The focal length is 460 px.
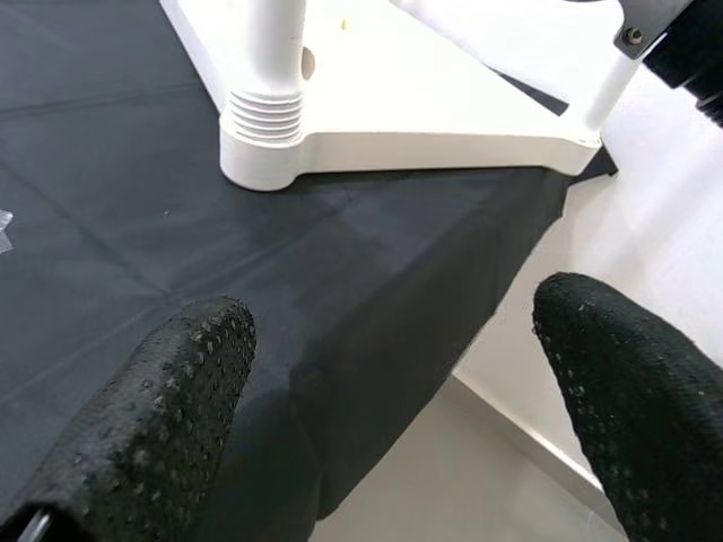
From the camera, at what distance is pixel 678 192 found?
628 millimetres

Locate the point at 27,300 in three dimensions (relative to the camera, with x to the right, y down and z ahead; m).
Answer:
(-0.135, 0.012, 0.182)

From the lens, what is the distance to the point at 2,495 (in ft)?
0.437

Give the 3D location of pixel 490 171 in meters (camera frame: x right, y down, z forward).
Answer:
(0.107, -0.087, 0.401)

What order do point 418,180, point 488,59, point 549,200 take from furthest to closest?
point 488,59 → point 549,200 → point 418,180

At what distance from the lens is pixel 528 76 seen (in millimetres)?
683

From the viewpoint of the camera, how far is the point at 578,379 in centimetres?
8.4

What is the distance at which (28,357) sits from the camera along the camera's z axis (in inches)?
6.50

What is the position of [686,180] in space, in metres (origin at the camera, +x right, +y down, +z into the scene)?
(0.428, -0.123, 0.617)

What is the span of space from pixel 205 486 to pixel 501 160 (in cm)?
37.9

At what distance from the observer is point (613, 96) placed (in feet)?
1.399

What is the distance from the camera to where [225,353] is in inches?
3.29

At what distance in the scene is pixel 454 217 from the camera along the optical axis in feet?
1.054

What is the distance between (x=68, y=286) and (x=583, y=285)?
0.644ft

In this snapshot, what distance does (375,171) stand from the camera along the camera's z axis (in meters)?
0.339

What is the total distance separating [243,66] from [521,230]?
0.874 ft

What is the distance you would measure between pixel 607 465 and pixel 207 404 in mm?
67

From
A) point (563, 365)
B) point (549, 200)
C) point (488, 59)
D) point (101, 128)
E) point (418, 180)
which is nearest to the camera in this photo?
point (563, 365)

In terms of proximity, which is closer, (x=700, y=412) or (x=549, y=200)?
(x=700, y=412)

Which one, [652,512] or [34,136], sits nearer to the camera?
[652,512]

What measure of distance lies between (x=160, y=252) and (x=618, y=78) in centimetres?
41.8

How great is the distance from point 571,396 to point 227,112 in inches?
9.45

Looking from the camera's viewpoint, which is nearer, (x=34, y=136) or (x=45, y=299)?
(x=45, y=299)
